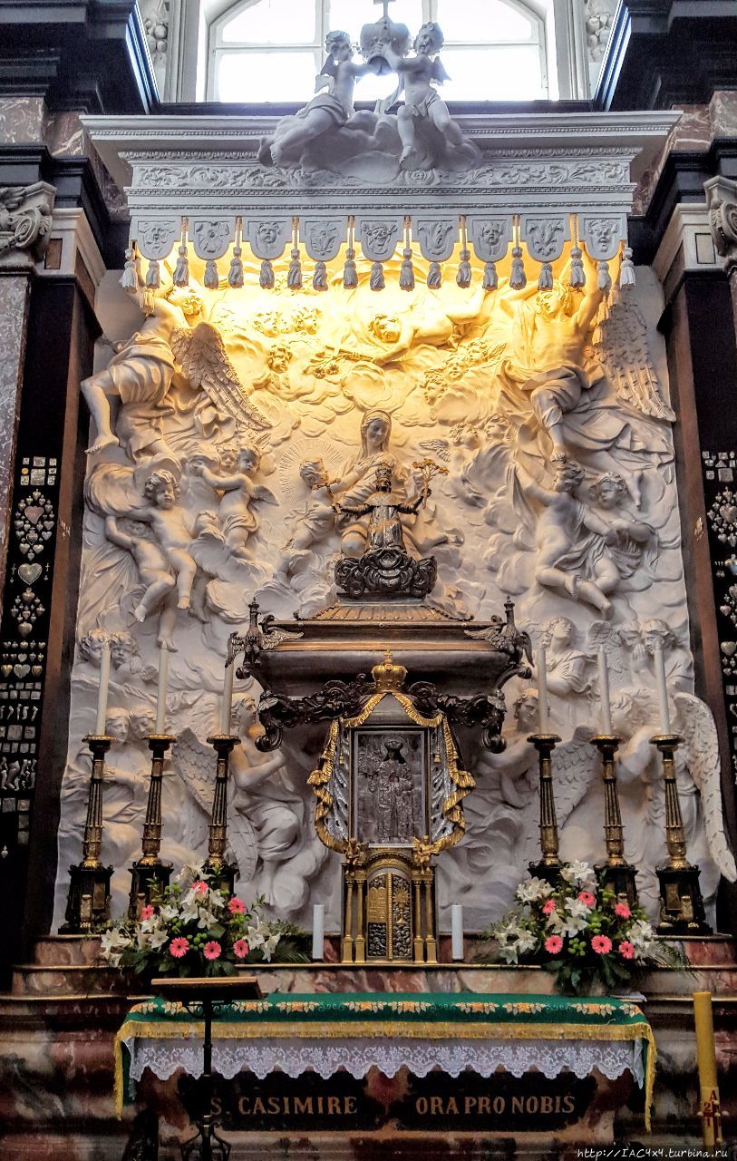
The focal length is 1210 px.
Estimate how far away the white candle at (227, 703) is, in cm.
640.6
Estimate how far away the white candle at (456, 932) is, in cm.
562.1
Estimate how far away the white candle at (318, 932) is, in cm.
566.0
